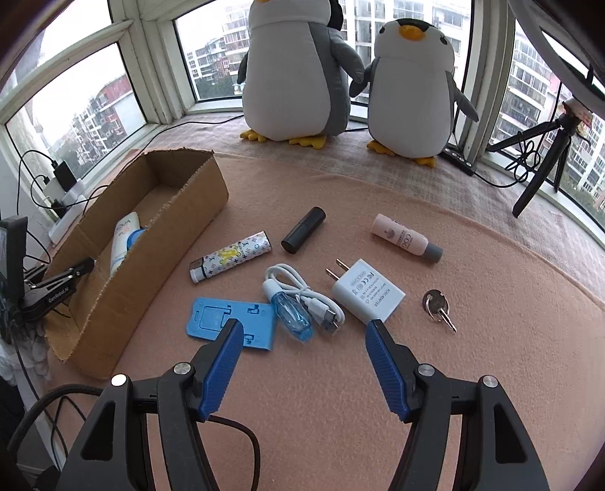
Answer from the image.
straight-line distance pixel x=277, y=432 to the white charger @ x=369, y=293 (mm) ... 123
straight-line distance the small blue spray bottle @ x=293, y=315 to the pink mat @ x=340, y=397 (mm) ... 70
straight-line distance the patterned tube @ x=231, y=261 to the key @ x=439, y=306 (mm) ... 186
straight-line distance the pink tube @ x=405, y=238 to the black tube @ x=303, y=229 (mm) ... 93
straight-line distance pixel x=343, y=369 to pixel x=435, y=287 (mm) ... 108
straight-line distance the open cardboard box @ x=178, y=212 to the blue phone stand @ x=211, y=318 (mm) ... 101
